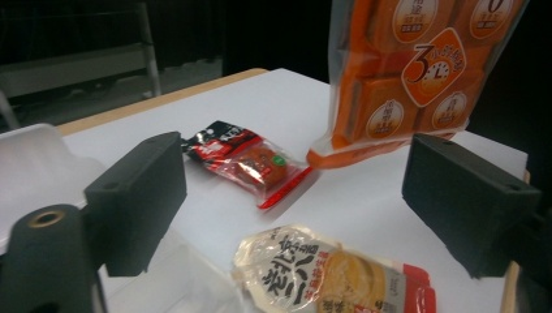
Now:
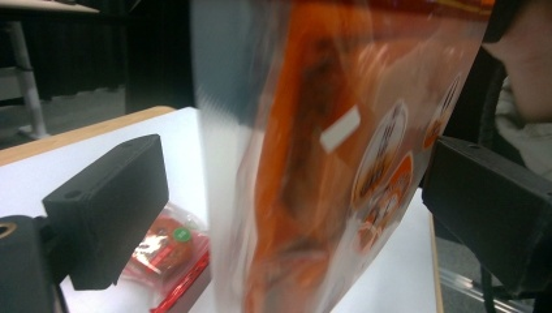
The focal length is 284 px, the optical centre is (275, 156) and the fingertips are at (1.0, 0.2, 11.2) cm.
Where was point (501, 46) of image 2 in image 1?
out of view
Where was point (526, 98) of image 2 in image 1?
out of view
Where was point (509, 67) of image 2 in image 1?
out of view
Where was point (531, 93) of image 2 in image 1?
out of view
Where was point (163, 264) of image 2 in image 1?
[265, 178]
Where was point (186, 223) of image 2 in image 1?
[281, 154]
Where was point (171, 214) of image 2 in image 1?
[269, 147]
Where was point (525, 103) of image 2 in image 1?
out of view
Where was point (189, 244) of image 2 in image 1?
[284, 168]
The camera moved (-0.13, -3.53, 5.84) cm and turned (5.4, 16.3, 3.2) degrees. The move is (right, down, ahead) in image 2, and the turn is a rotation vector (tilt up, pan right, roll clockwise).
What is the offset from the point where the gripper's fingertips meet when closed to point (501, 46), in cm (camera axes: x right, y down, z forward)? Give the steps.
In image 1: out of view, so can't triangulate
Estimated depth ≈ 21.1 cm
Right of the camera ≈ 17.0 cm
Down from the camera ≈ -8.3 cm
From the fingertips = (right, down, depth) - fingertips = (17.0, -8.3, 21.1) - (1.0, 0.2, 11.2) = (16.0, -8.5, 9.9) cm
Is that point where the fingertips would close? no
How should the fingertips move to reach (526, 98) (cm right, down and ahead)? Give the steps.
In image 1: out of view, so can't triangulate
Estimated depth ≈ 24.6 cm
Right of the camera ≈ 22.0 cm
Down from the camera ≈ -5.1 cm
From the fingertips = (right, down, depth) - fingertips = (22.0, -5.1, 24.6) - (1.0, 0.2, 11.2) = (21.0, -5.3, 13.4) cm
Is that point where the fingertips would close? no
